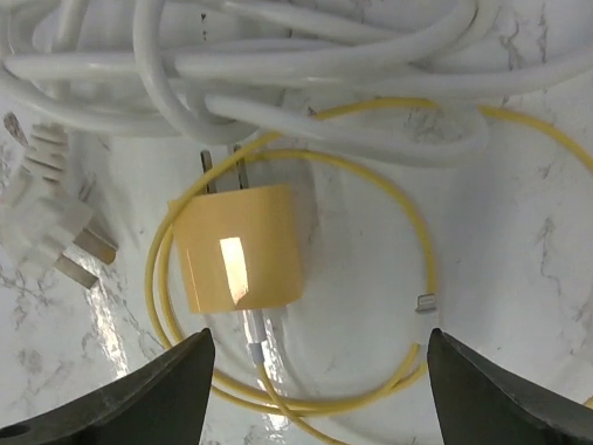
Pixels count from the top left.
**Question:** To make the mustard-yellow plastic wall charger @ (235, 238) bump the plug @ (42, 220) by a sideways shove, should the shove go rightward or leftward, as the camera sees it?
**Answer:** leftward

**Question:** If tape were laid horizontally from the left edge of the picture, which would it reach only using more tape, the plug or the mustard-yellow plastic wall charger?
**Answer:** the mustard-yellow plastic wall charger

